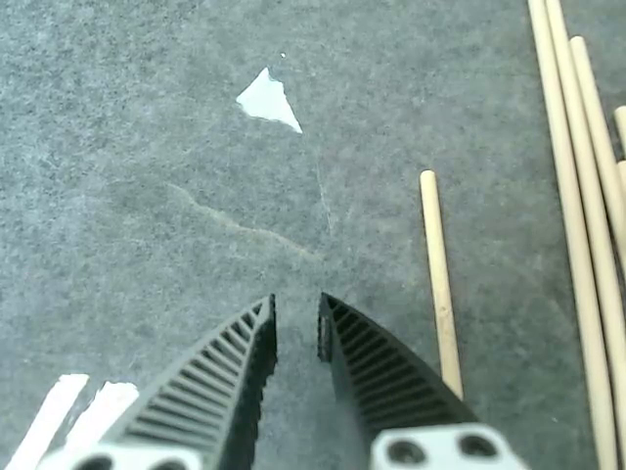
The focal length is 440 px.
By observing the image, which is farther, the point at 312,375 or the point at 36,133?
the point at 36,133

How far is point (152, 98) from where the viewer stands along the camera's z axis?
0.573ft

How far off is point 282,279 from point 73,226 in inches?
3.09

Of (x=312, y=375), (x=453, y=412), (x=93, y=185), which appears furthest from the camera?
(x=93, y=185)

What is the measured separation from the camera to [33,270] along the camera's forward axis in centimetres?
15.7

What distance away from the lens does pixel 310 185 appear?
6.39 inches

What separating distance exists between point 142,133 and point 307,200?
0.228 feet

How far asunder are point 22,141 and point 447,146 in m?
0.162

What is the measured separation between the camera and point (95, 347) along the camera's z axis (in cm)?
14.9

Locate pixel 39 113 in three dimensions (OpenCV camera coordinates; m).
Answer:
(-0.107, -0.048, 0.174)

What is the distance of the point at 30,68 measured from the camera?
0.180 meters

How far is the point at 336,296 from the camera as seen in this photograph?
15.1cm

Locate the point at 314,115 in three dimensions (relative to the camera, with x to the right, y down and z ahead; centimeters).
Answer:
(0.1, -4.7, 17.0)

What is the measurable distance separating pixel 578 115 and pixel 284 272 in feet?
0.402

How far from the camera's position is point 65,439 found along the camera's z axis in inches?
5.55

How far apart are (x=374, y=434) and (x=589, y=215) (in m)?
0.119

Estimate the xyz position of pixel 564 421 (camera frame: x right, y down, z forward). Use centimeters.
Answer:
(7.9, 5.8, 13.8)

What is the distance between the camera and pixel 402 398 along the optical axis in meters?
0.090

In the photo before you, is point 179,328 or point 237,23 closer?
point 179,328

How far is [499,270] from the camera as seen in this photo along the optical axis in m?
0.151

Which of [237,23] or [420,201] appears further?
[237,23]

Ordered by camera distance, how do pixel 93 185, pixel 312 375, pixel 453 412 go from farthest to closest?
pixel 93 185, pixel 312 375, pixel 453 412
